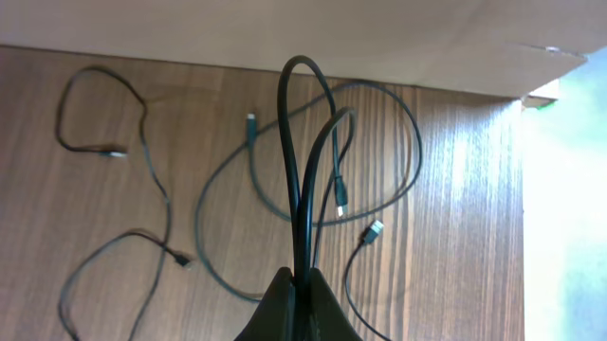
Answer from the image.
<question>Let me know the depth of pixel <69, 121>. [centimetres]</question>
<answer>approx. 40.6 centimetres</answer>
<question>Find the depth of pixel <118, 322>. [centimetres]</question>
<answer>approx. 36.3 centimetres</answer>
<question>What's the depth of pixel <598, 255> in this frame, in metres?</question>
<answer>approx. 1.199 metres</answer>
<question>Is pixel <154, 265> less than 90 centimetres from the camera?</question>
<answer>yes</answer>
